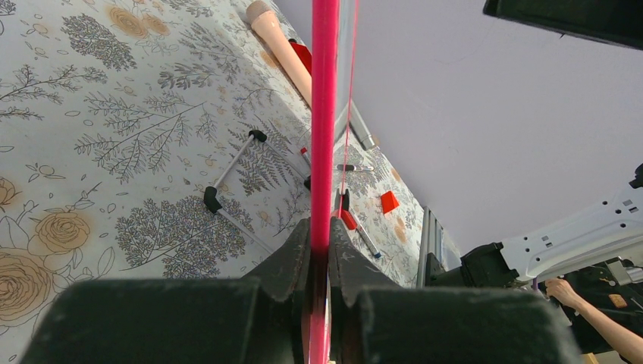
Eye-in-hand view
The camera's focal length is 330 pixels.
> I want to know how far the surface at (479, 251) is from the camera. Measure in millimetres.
Close to 541 millimetres.
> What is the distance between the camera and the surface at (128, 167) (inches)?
Looks like 10.1 inches.
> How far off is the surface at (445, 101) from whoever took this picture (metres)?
0.767 metres or so.
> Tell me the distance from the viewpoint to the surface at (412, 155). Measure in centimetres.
About 83.6 centimetres from the camera.
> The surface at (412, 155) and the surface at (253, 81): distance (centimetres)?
Best guess: 48.8 centimetres.
